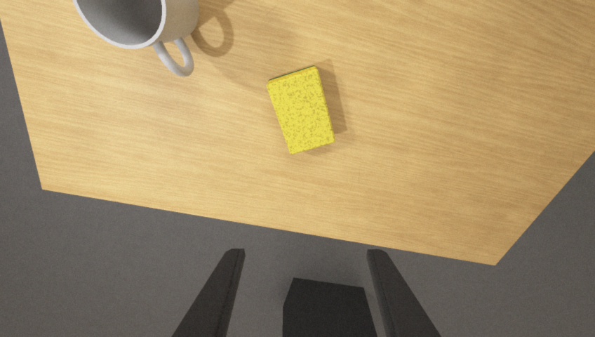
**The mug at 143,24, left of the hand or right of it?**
left

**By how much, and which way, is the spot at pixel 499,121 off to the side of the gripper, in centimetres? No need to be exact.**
right 28 cm

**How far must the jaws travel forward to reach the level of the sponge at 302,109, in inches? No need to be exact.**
around 10 in

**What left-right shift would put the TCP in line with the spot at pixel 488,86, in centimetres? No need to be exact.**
right 24 cm

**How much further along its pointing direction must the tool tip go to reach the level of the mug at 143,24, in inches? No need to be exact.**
around 11 in

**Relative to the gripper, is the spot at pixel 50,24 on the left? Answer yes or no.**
yes

